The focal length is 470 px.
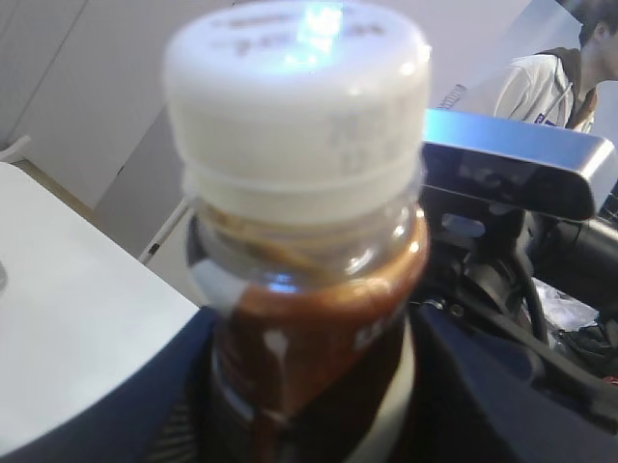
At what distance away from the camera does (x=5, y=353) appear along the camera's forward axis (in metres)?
0.47

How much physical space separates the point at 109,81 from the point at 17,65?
27.9 cm

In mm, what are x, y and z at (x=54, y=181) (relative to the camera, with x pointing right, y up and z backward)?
(-968, 131, -1819)

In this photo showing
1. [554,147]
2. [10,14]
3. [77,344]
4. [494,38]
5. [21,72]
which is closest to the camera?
[554,147]

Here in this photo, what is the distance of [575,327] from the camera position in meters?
2.08

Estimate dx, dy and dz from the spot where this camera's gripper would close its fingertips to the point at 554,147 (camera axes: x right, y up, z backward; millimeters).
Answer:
(79, 55, -39)

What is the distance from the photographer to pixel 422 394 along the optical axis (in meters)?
0.11

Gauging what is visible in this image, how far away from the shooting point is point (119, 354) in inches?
22.29

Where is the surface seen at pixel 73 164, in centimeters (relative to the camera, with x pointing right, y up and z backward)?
(-87.7, 19.4, -178.3)

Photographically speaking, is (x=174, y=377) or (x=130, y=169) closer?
(x=174, y=377)

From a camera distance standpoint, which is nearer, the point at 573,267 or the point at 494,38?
the point at 573,267

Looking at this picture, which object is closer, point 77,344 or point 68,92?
point 77,344

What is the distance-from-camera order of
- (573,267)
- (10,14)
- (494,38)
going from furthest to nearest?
(10,14)
(494,38)
(573,267)

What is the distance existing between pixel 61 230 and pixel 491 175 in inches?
25.58

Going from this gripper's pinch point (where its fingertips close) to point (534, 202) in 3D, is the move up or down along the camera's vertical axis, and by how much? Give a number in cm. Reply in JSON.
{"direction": "up", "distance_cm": 3.7}

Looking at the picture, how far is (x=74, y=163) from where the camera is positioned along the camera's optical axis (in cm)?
178.1

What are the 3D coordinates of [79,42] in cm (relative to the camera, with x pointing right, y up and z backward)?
(-76.8, 58.1, -160.3)

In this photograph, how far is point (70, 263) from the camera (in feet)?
2.07

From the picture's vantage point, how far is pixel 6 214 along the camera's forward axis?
0.62 m

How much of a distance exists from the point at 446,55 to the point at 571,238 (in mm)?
1127

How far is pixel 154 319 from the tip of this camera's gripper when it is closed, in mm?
584

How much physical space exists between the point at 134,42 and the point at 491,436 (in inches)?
68.11

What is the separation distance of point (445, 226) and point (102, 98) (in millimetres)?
1720

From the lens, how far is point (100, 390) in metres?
0.51

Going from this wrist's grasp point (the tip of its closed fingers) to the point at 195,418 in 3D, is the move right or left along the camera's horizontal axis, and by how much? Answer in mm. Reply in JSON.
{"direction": "left", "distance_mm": 24}

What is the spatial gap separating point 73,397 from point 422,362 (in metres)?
0.49

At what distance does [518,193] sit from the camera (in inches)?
6.58
